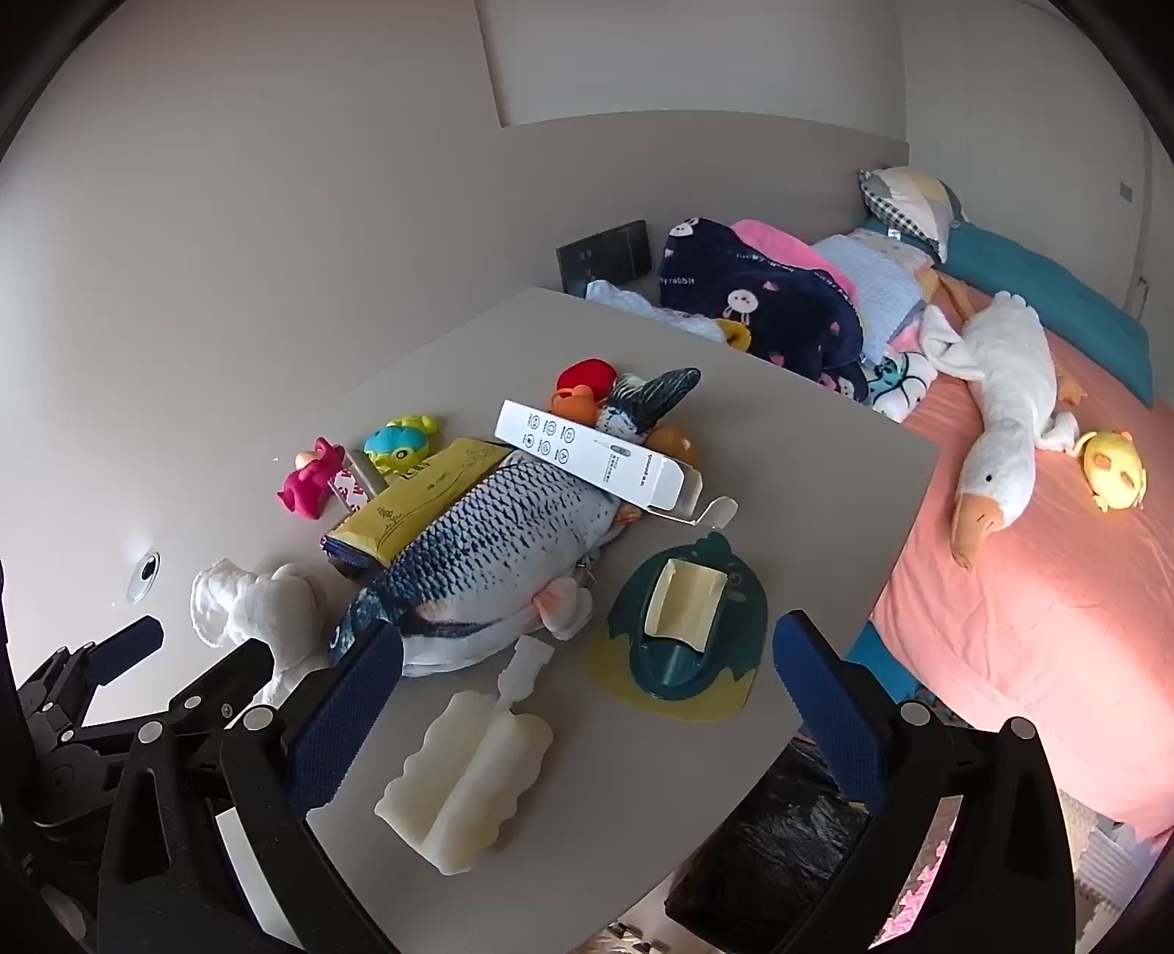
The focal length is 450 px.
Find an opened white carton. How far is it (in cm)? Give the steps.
Position in the image: (602, 463)
Endpoints: (606, 490), (626, 441)
Apparent size = √((626 - 606)² + (490 - 441)²) = 53 px
Physical size ≈ 2.6 cm
Depth = focal length · physical size / apparent size = 450 · 2.6 / 53 = 22.1 cm
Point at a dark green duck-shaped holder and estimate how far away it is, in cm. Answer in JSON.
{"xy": [673, 671], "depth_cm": 18.9}
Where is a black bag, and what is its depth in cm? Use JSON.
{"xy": [771, 859], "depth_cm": 56.3}
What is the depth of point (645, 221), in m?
0.600
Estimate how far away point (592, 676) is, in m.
0.206
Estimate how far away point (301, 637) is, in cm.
19.6
